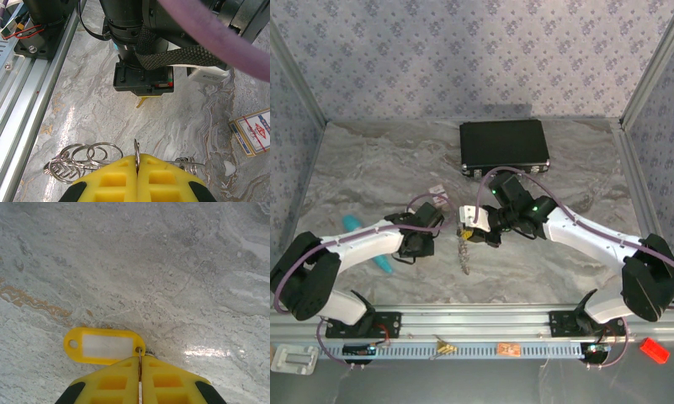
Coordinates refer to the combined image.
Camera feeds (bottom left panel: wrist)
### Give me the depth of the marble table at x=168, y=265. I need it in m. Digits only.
0.090

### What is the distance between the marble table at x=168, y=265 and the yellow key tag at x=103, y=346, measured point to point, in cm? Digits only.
6.0

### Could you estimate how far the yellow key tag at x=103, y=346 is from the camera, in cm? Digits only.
9.9

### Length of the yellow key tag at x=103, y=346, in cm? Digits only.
4.9

